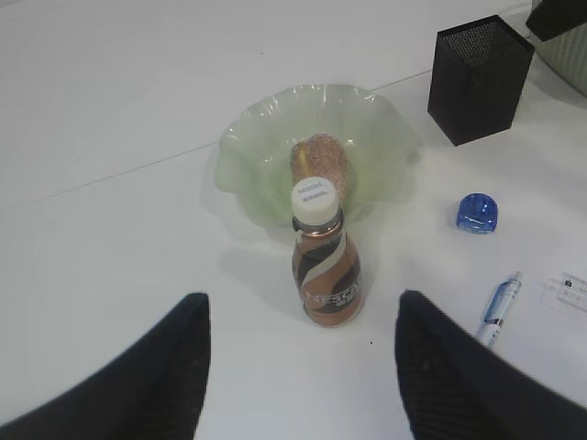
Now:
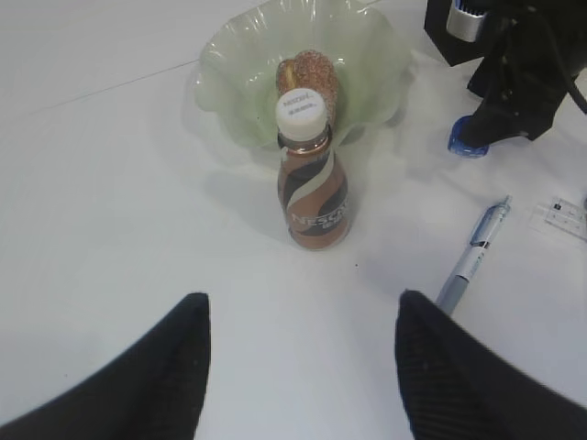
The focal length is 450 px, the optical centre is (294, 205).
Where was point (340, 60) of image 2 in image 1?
[350, 141]
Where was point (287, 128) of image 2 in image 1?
[301, 214]
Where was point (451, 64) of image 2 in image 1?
[456, 144]
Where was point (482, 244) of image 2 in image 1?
[496, 321]
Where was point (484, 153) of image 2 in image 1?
[492, 229]
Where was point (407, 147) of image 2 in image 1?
[417, 223]
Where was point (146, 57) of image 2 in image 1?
[169, 140]
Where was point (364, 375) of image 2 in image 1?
out of view
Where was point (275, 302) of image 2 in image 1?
[290, 382]
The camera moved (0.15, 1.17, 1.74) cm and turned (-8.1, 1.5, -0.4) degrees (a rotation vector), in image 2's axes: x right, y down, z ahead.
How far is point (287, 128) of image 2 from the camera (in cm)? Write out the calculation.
Match in image 1: (301, 214)
Lens distortion: small
Without the rotation = (301, 214) rotated by (8.1, -1.5, 0.4) degrees = (289, 150)
Disparity in y = 150 - 128 = 22 px
Pixels from centre = 150 - 205 = -55 px
Depth = (focal length × move down - pixels from centre × move ahead) / disparity = (450 × 1.17 - (-55) × 1.74) / 22 = (526.5 - (-95.7)) / 22 = 622.2 / 22 = 28.3 cm
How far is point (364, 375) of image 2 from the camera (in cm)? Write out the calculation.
Match in image 1: out of view, so can't triangulate
Depth by eye ≈ 35.0 cm
